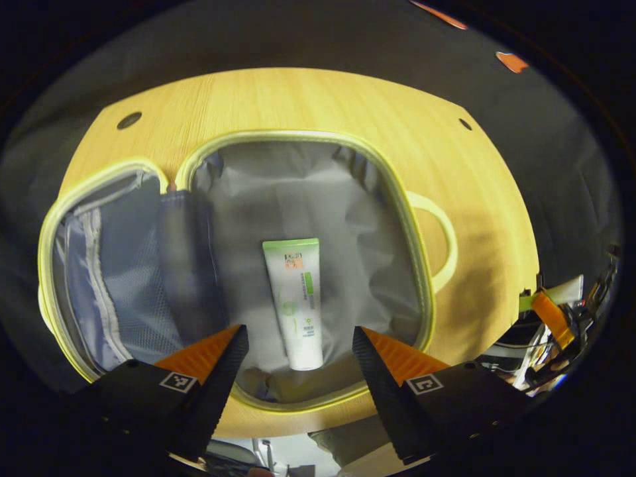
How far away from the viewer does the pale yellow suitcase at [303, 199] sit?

Close to 0.254 m.

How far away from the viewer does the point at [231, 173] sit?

Close to 0.224 m.

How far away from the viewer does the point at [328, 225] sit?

Close to 0.255 m.

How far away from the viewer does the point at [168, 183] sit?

Close to 0.153 m.

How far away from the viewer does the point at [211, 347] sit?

Close to 0.101 m.

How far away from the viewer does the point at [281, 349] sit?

Close to 0.207 m.

